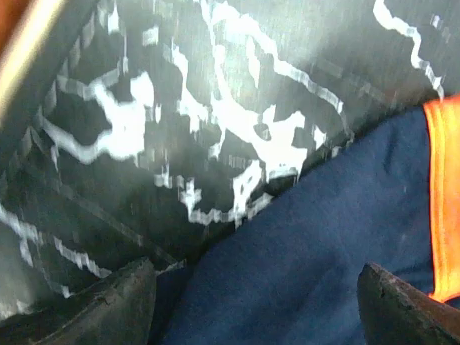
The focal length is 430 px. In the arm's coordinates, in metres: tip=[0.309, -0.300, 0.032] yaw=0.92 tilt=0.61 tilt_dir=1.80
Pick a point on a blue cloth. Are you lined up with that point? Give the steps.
Blue cloth: at (258, 343)
Spot straight below the gripper: (249, 261)
Offset right in the image ≈ 0.002 m
Offset up in the image ≈ -0.034 m
Image right, in the arm's axes = (cos(yaw), sin(yaw)) = (cos(0.92), sin(0.92)) = (0.606, 0.796)
Image up, in the arm's axes = (-sin(yaw), cos(yaw)) = (-0.796, 0.606)
Move = offset right × image right + offset up × image up = 0.002 × (0.606, 0.796) + (-0.034) × (-0.796, 0.606) = (0.028, -0.019) m
New position = tip + move = (0.309, -0.300) + (0.028, -0.019) = (0.337, -0.319) m
Distance to move = √(0.028² + (-0.019)²) = 0.034 m
Lined up (within 0.02 m)? 0.034 ≥ 0.02, so no
